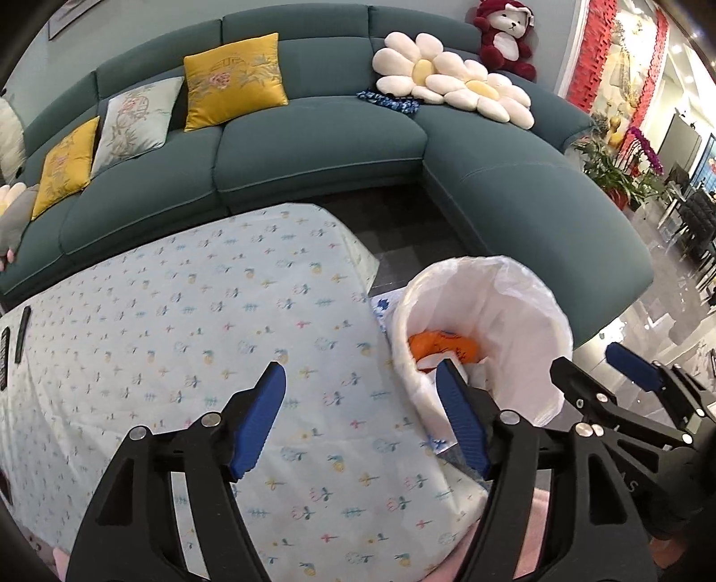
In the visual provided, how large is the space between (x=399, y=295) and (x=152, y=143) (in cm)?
102.8

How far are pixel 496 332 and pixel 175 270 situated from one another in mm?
541

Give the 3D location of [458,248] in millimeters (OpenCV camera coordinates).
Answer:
(395, -169, 1031)

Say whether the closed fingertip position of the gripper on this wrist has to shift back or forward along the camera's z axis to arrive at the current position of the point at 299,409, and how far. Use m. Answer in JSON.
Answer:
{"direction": "forward", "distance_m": 0.143}

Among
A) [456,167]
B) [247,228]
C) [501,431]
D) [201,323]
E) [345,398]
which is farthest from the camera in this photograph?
[456,167]

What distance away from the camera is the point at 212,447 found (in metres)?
0.066

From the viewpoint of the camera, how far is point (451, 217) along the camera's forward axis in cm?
79.2

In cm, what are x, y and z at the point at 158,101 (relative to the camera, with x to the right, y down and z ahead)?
(-80.5, -76.0, 67.9)

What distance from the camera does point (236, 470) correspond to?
63mm

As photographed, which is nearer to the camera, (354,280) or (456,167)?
(354,280)

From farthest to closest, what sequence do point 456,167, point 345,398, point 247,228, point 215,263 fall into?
point 456,167
point 247,228
point 215,263
point 345,398

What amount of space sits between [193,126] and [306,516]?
1.225m

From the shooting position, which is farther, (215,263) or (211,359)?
(215,263)

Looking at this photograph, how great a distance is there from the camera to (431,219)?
1112mm

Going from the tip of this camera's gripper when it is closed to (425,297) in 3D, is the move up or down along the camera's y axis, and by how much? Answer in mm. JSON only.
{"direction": "up", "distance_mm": 26}

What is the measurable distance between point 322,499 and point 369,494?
0.159 ft

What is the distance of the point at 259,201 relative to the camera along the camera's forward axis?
0.825 m

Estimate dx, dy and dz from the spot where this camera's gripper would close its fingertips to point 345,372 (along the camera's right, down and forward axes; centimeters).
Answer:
(-1.5, 5.7, 17.1)

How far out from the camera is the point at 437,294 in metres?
0.396

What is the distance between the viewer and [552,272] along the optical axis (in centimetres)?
48.7

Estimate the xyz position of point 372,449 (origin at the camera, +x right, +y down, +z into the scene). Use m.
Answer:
(0.014, 0.164, 0.252)

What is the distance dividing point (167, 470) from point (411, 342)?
1.441ft

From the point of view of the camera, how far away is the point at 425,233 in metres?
1.065

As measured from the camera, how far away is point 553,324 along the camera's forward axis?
12.41 inches

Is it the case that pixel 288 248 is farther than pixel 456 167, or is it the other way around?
pixel 456 167

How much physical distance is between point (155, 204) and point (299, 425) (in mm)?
797

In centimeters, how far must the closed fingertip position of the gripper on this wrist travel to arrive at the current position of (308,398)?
18.1
